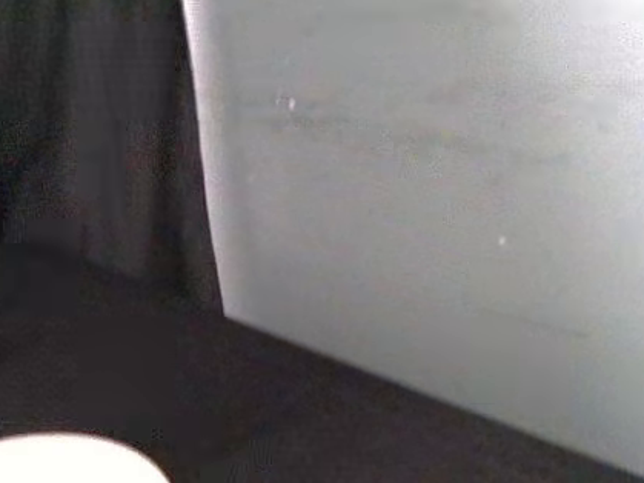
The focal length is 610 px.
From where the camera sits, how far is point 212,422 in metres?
0.422

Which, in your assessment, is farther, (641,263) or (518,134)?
(518,134)

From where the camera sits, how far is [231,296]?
40.97 inches

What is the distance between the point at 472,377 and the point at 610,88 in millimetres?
367

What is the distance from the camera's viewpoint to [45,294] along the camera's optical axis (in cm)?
64.9

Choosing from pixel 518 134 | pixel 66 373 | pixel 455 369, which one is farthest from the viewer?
pixel 455 369

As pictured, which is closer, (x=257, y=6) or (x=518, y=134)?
(x=518, y=134)

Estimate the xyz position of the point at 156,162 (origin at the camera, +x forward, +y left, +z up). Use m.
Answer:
(0.904, 0.250, 0.118)

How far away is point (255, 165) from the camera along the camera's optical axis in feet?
3.043

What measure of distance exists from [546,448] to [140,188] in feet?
2.318

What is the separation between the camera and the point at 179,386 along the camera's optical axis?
46.6 cm

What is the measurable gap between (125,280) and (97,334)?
13.4 centimetres

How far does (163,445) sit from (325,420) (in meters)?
0.114

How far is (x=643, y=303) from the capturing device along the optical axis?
2.071 ft

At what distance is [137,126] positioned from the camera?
89.3cm

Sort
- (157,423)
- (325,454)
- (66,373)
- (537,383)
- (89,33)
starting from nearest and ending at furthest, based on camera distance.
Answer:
(325,454), (157,423), (66,373), (537,383), (89,33)

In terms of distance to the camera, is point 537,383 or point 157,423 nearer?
point 157,423

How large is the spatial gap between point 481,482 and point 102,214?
727mm

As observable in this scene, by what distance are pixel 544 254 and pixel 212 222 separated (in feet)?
1.786

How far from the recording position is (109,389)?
463 millimetres

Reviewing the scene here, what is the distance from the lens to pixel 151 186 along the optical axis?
0.915 metres

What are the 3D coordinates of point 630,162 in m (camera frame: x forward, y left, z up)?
(0.613, -0.296, 0.075)

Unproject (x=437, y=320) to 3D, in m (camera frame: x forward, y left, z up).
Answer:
(0.787, -0.147, -0.103)
